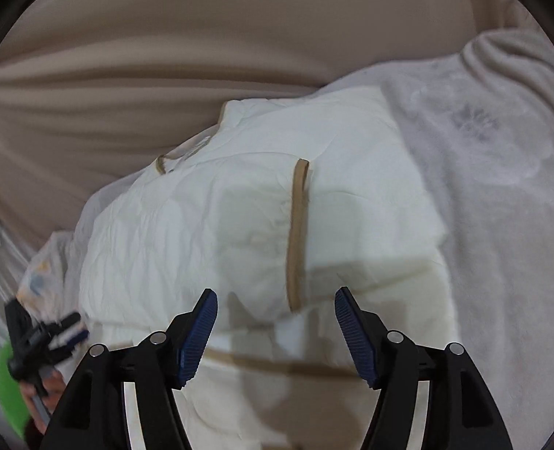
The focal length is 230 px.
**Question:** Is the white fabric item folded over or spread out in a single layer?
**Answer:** Folded over

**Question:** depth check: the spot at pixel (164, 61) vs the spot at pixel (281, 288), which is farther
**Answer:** The spot at pixel (164, 61) lies farther out.

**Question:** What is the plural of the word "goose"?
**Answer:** The plural of "goose" is "geese".

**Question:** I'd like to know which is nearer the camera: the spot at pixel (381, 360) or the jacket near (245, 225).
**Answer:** That would be the spot at pixel (381, 360).

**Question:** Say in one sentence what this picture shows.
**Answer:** A black two-fingered gripper is held over a white item with tan trim that looks like a garment, lying on a pale grey fabric surface.

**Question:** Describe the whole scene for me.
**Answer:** A white, soft item with tan edging, probably a piece of clothing, lies on a light grey fabric surface with a smooth brownish-grey shape rising behind it. Two black gripper fingers reach in from the bottom of the view. Another dark mechanical part shows blurred at the left edge.

